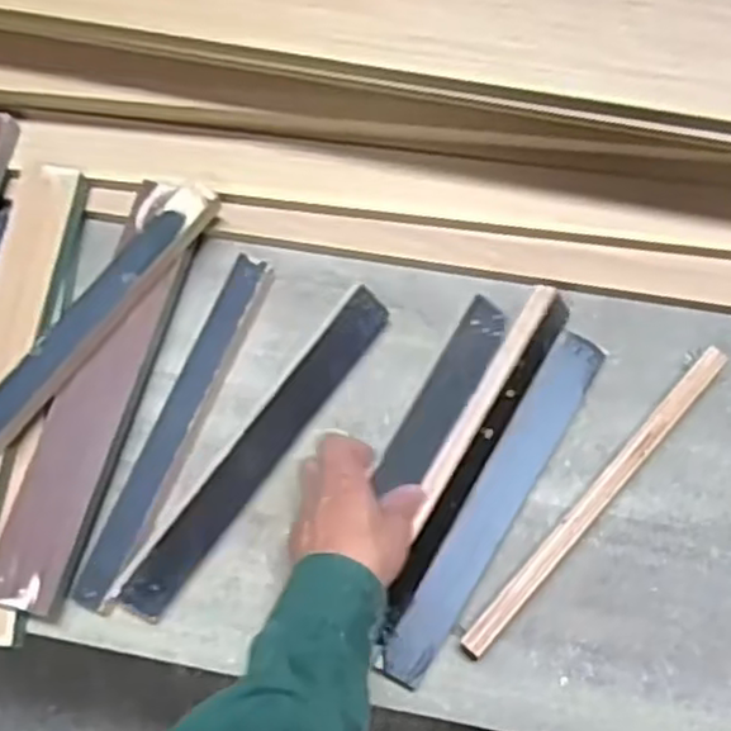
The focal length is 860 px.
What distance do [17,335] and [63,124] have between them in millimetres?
185

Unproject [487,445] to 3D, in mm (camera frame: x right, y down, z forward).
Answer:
(93, 62, 642)

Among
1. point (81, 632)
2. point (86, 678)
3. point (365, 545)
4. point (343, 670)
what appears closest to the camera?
point (343, 670)

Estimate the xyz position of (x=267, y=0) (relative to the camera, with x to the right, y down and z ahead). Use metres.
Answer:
(-0.063, -0.249, 0.684)

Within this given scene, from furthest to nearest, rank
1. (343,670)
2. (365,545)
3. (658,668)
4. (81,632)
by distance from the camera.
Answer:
(81,632), (658,668), (365,545), (343,670)

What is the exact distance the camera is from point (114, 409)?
677 millimetres

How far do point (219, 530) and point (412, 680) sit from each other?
181 mm

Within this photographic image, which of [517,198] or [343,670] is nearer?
[343,670]

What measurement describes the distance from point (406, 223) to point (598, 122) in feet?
0.545

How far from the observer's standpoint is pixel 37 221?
2.377 feet

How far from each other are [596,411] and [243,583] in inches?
11.75

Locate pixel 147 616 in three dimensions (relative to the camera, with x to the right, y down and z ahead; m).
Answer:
(-0.158, 0.186, 0.630)

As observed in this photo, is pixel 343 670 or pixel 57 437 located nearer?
pixel 343 670

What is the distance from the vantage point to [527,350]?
647mm

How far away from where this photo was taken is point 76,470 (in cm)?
65.9

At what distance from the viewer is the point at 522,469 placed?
637 mm

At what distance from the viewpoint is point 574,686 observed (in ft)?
1.897

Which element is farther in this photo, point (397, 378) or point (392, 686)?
point (397, 378)

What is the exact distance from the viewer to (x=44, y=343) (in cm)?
68.1

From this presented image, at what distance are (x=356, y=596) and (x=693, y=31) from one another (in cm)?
45.5

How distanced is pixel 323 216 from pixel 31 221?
21.9 cm

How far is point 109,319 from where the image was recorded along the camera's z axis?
69.1 centimetres

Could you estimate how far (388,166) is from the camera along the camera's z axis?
713 mm
